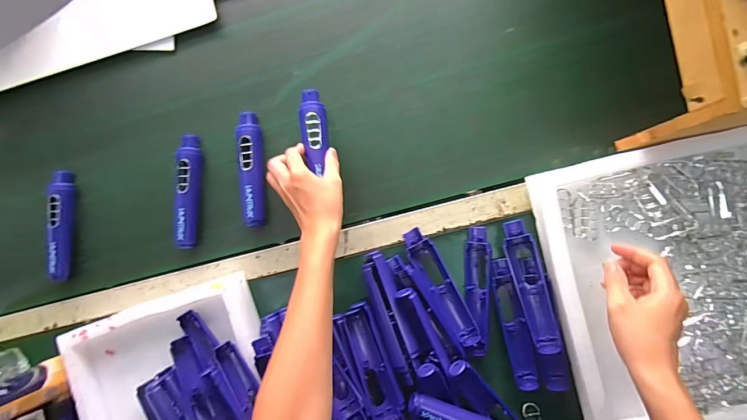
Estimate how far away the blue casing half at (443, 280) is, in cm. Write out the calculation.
Edge pixels: (409, 230), (473, 349)
Real span ≈ 18.9 cm
Span in the image = √((473 − 409)² + (349 − 230)²) = 135 px
Focal length ≈ 370 px
Distance = focal length × real span / span in the image = 370 × 18.9 / 135 = 51.8 cm
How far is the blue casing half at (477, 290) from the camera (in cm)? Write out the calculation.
Edge pixels: (483, 226), (478, 355)
Real span ≈ 17.9 cm
Span in the image = √((483 − 478)² + (355 − 226)²) = 129 px
Distance = focal length × real span / span in the image = 370 × 17.9 / 129 = 51.3 cm
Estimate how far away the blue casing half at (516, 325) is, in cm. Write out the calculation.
Edge pixels: (497, 258), (531, 391)
Real span ≈ 18.9 cm
Span in the image = √((531 − 497)² + (391 − 258)²) = 137 px
Distance = focal length × real span / span in the image = 370 × 18.9 / 137 = 51.0 cm
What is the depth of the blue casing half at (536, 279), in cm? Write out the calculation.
Edge pixels: (511, 220), (553, 354)
Real span ≈ 18.7 cm
Span in the image = √((553 − 511)² + (354 − 220)²) = 140 px
Distance = focal length × real span / span in the image = 370 × 18.7 / 140 = 49.4 cm
